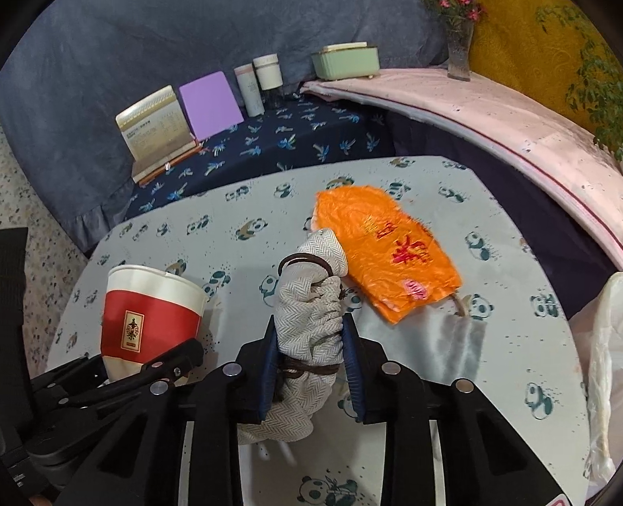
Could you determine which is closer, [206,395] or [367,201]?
[206,395]

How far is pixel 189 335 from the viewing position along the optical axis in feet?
0.49

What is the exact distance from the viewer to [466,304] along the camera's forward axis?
0.16m

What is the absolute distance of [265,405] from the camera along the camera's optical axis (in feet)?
0.22

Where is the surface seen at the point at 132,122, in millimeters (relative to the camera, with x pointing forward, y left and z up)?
(531, 549, 408)

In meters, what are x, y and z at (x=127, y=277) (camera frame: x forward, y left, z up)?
(0.136, 0.127, -0.015)

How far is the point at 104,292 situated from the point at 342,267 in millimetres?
339

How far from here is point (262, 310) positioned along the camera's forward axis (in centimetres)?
19.1

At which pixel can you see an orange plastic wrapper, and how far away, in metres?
(385, 253), 0.164 metres

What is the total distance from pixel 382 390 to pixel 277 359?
0.159 ft

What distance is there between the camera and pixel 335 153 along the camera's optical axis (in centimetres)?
58.7

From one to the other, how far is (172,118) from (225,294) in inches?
27.92

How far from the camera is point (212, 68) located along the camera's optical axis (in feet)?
1.97

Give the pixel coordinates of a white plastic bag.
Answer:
(605, 333)

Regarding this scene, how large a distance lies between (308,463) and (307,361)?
79 millimetres

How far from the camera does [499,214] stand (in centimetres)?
21.2

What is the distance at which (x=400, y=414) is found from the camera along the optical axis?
0.179 ft

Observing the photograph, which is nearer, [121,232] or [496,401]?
[496,401]
